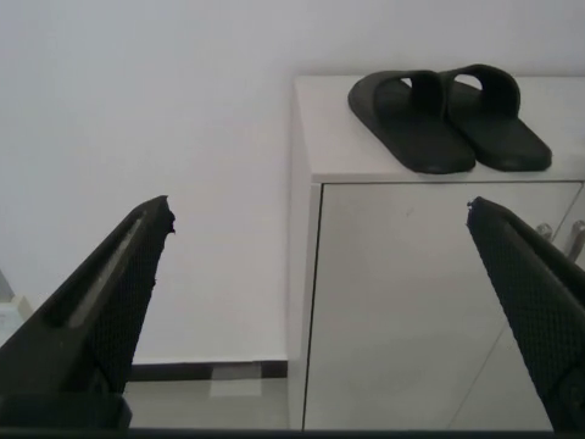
The depth at the door at (413, 304) is 39.0 centimetres.
Out of the surface at (378, 384) and the small handle at (577, 238), closest to the camera is the small handle at (577, 238).
Checking the surface at (343, 320) against the surface at (132, 82), the one with less depth is the surface at (343, 320).
In this image, the depth of the surface at (372, 406) is roughly 50.8 centimetres.
The estimated depth of the surface at (344, 154) from the camera is 32.0 centimetres.
The surface at (360, 70) appears at a camera distance of 51.2 centimetres.
